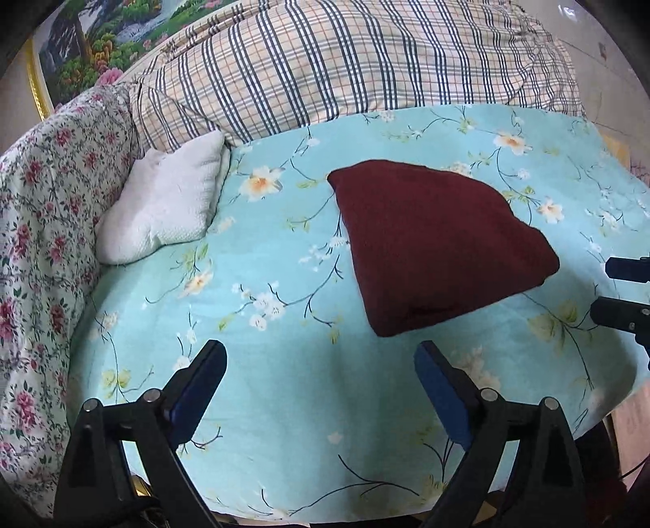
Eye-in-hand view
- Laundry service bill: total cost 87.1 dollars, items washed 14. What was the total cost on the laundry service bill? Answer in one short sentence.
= The total cost was 87.1 dollars.
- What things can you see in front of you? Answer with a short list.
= White pillow, dark red cloth, floral and plaid fabrics, black grippers, part of a picture
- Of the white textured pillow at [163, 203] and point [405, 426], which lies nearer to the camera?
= point [405, 426]
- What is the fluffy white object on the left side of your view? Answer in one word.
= Pillow
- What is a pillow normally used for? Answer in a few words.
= Resting the head on
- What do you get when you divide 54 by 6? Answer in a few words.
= It is nine
